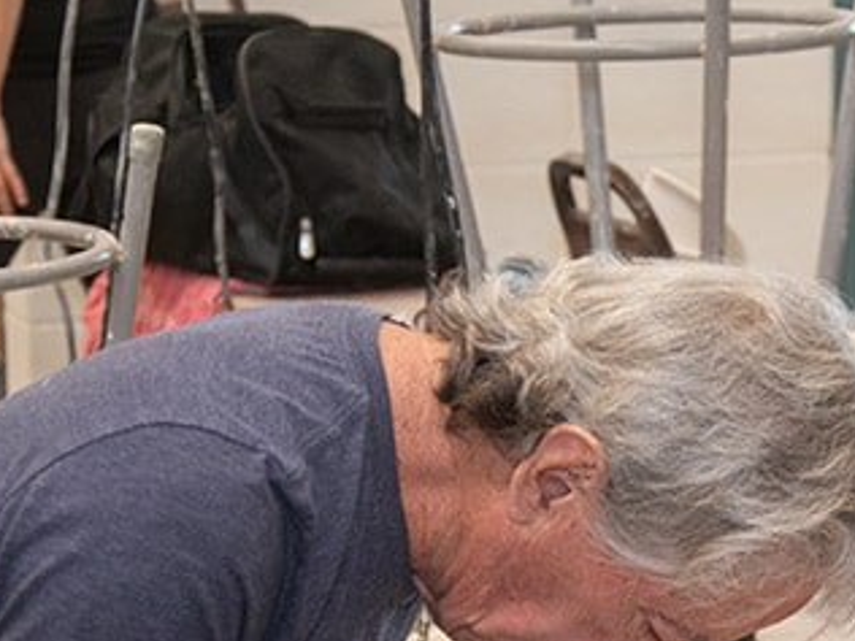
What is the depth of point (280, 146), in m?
5.05
